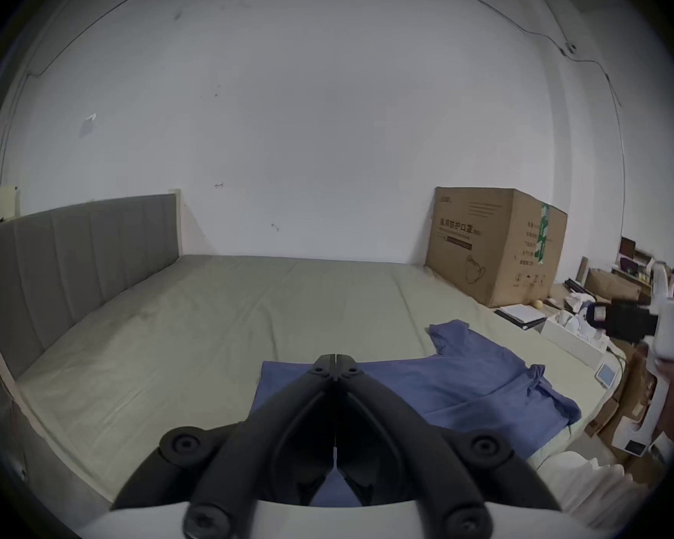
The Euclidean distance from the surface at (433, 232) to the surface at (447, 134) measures 0.639m.
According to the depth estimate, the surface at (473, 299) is 0.854m from the camera.
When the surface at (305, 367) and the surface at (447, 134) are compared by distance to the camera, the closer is the surface at (305, 367).
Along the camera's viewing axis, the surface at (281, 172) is 1.055m out.
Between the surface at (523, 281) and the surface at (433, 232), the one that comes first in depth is the surface at (523, 281).
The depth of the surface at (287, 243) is 1.183m.
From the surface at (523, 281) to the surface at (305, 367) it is 0.964m.
